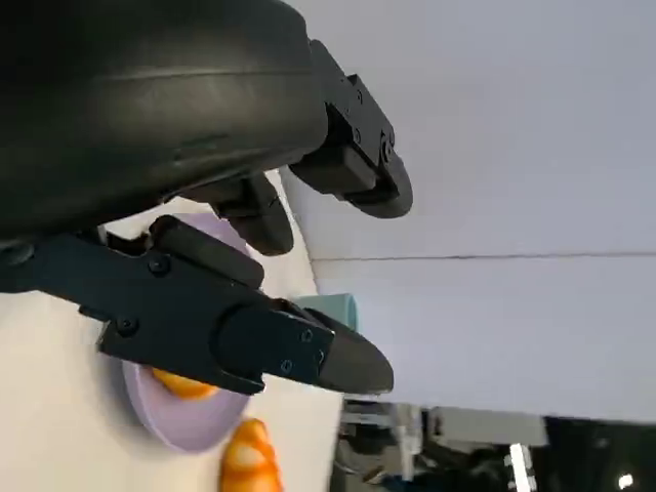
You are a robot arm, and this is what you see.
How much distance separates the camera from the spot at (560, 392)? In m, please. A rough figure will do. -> 0.74
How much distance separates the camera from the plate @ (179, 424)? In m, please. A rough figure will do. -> 0.33
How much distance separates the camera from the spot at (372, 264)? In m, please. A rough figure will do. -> 0.69
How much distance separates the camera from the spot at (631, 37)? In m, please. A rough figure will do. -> 0.42
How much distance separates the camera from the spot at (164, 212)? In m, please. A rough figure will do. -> 0.34
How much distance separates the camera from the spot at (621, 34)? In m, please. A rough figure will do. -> 0.43
